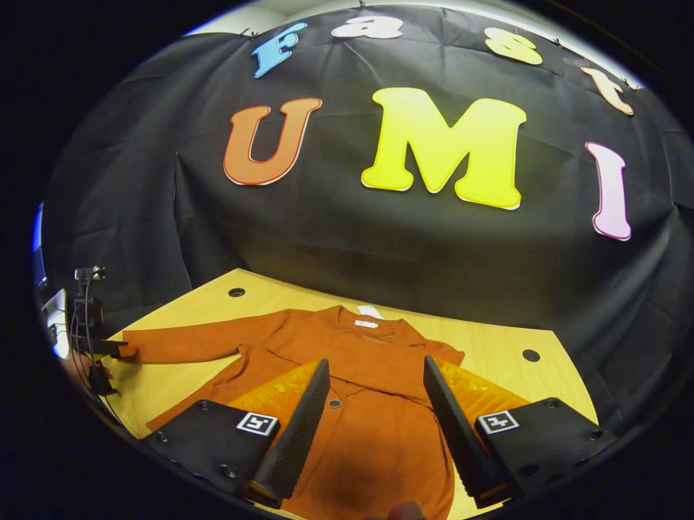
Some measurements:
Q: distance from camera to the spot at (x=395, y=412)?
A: Around 30 cm.
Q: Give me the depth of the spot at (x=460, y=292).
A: Around 53 cm.
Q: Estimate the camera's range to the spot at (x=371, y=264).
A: Around 58 cm.
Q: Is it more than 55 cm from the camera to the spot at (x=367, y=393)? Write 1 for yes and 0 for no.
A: 0
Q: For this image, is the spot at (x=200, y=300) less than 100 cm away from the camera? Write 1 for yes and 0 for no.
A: 1
